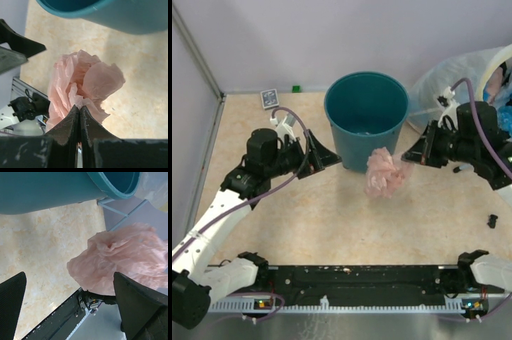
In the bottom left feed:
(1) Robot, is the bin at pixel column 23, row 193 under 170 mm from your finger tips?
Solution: Yes
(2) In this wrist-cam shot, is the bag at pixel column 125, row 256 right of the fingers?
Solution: Yes
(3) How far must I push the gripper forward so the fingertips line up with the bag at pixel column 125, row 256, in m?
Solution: 0.064 m
